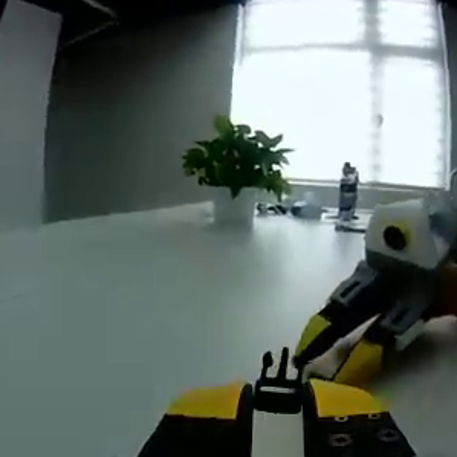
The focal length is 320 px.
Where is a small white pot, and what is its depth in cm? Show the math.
Position in the image: (233, 211)
Endpoints: (214, 207), (254, 207)
Size in the image = 254 - 214 = 40 px
Actual size ≈ 13.0 cm
Depth = focal length · actual size / size in the image = 320 · 13.0 / 40 = 104.0 cm
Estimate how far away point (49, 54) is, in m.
2.137
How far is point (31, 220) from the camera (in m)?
2.340
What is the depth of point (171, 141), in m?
2.636
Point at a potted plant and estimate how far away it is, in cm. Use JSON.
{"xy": [240, 162], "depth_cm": 101.8}
